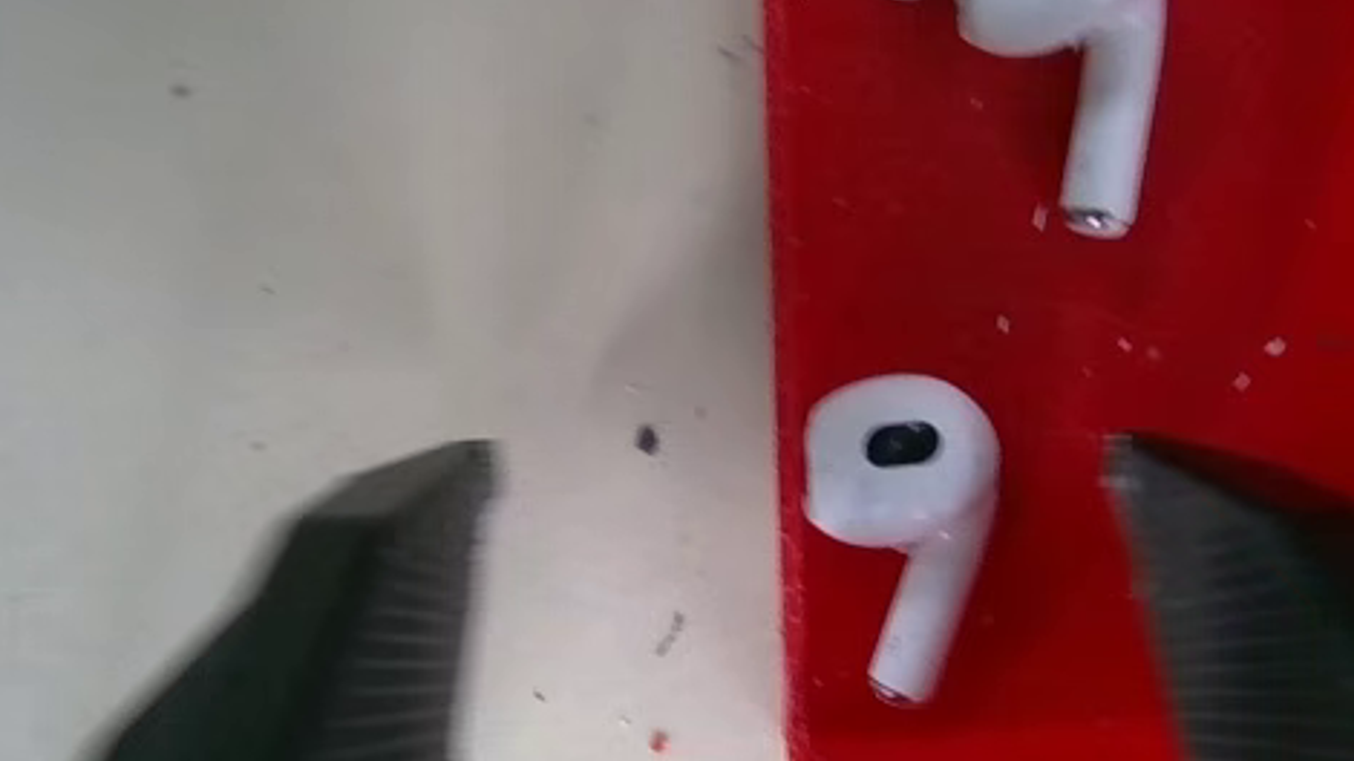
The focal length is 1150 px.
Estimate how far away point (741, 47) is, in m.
0.11
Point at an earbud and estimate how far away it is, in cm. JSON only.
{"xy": [900, 445], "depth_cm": 10.8}
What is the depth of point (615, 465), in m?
0.12
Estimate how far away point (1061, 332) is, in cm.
11.5
